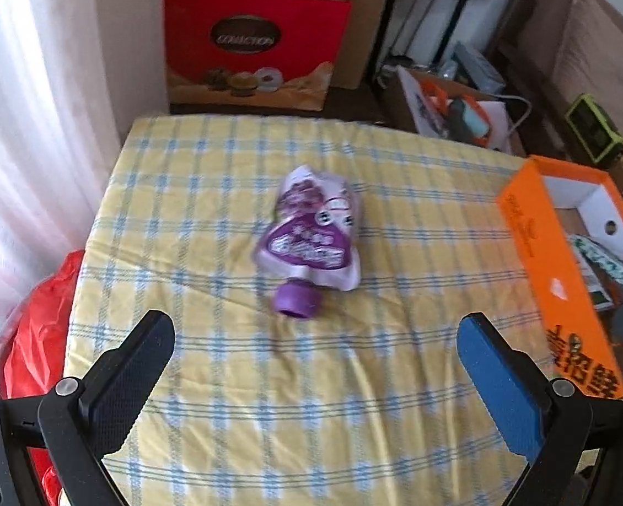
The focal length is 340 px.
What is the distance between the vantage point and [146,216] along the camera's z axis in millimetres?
256

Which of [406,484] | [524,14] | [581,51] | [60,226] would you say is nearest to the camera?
[406,484]

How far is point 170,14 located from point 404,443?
612mm

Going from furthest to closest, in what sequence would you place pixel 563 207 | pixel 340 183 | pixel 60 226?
1. pixel 563 207
2. pixel 60 226
3. pixel 340 183

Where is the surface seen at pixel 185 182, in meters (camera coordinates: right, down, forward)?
(-0.110, -0.060, 0.278)

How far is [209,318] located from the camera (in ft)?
0.740

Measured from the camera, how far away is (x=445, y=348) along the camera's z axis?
0.244 m

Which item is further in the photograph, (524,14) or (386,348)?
(524,14)

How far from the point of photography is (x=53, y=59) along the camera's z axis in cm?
17.6

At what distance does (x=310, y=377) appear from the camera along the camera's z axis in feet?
0.712

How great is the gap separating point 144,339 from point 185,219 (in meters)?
0.189

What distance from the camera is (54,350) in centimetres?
26.8

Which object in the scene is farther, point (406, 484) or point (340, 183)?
point (340, 183)

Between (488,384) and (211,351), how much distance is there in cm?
17.7

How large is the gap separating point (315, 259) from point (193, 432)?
146 mm

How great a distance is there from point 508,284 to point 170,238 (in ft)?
0.992

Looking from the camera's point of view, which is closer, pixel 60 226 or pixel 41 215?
pixel 41 215

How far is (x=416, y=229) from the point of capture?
0.298m

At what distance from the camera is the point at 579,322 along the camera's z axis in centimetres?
21.7

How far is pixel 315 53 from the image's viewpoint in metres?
0.512

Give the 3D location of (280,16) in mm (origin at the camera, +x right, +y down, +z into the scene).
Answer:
(-51, -369, 439)

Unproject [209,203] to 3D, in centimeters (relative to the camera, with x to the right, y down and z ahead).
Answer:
(-8.5, -4.0, 27.2)

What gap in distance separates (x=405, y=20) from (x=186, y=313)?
1.045m
